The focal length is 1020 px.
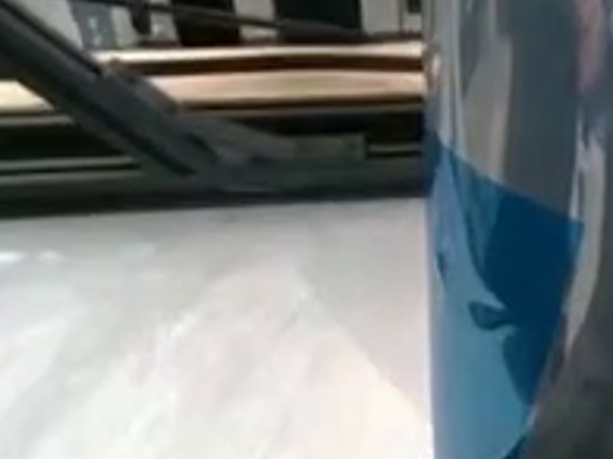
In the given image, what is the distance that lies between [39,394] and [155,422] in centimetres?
4.4

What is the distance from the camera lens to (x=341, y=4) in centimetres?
87.8

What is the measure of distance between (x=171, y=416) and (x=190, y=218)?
12.3cm

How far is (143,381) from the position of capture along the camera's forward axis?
1.254ft

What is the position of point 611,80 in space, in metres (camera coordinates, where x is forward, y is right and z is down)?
(0.057, 0.017, -0.009)

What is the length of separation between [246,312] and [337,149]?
9.7 centimetres

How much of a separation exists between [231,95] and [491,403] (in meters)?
0.459

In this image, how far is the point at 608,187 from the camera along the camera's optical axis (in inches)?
2.34

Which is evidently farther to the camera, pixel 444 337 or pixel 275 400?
pixel 275 400

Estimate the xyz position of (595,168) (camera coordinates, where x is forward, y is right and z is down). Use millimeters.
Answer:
(60, 17, -4)

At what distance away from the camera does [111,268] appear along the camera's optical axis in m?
0.443

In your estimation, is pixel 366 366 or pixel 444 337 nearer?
pixel 444 337

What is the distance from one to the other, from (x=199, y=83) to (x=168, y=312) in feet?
0.561

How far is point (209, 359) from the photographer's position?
38.8 centimetres

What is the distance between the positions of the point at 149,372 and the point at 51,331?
0.153 ft

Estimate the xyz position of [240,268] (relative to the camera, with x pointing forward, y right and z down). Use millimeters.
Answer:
(434, -24, 17)

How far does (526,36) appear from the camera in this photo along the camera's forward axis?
6.1cm

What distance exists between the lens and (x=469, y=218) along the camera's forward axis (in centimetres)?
7.0

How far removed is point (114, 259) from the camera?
44.9 cm

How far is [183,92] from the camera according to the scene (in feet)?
1.763
